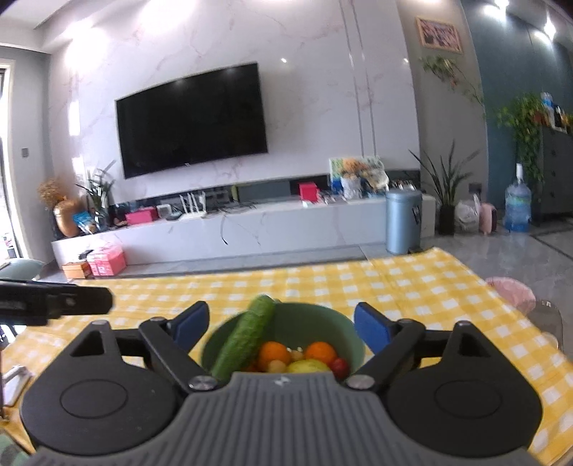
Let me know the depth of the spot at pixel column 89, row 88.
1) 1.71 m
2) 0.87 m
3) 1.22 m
1) 1.71 m
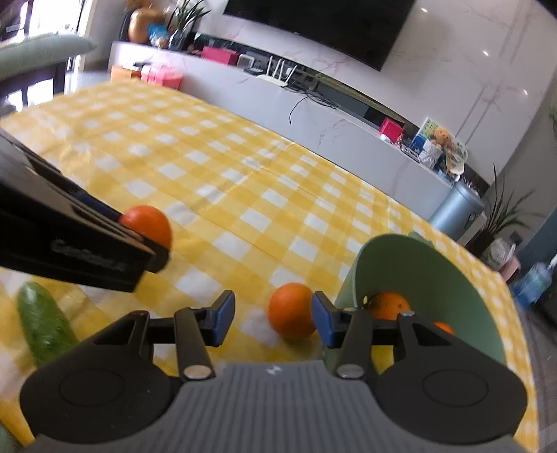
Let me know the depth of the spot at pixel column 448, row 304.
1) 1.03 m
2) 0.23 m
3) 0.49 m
2) 0.23 m
